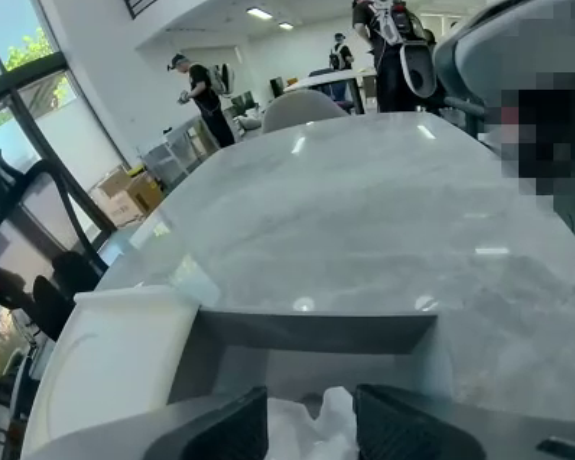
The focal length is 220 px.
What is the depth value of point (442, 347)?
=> about 0.070 meters
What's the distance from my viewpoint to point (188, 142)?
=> about 3.581 meters
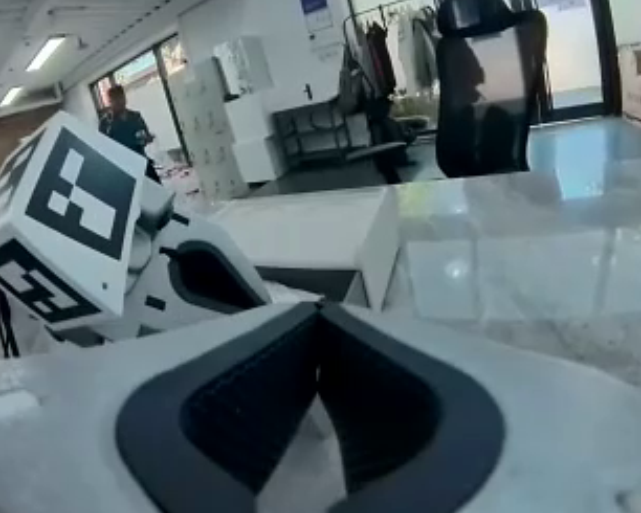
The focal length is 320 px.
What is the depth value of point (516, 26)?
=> about 0.629 meters
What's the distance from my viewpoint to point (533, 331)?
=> about 0.249 meters
